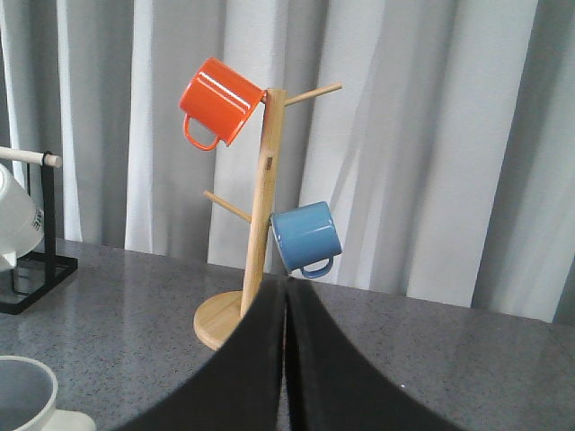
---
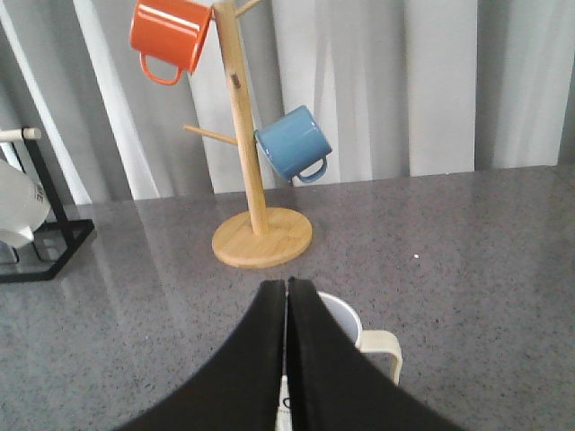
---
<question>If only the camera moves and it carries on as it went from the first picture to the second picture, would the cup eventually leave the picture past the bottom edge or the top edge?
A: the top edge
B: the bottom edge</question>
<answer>A: the top edge</answer>
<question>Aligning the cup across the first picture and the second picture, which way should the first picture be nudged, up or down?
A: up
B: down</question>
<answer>A: up</answer>
